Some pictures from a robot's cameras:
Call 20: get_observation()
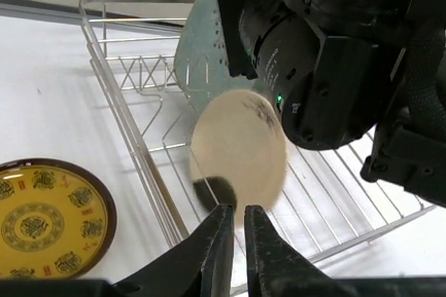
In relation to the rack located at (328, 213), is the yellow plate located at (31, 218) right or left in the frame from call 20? left
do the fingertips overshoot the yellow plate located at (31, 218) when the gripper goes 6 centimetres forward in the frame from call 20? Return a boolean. false
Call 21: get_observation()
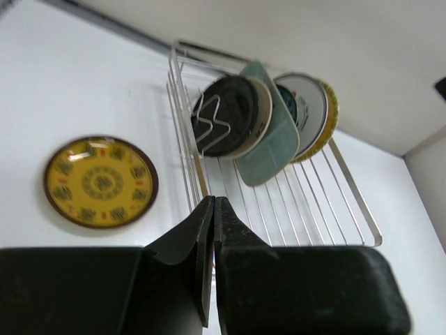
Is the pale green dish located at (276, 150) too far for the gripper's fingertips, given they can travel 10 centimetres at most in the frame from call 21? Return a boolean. true
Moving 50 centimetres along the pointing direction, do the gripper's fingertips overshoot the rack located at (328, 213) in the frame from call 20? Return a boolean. true
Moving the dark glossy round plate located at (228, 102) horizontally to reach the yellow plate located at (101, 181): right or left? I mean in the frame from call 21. left
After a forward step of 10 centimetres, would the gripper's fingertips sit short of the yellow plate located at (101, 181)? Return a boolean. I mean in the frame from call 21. true
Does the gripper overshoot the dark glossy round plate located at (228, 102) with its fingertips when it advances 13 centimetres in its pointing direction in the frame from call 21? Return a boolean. false
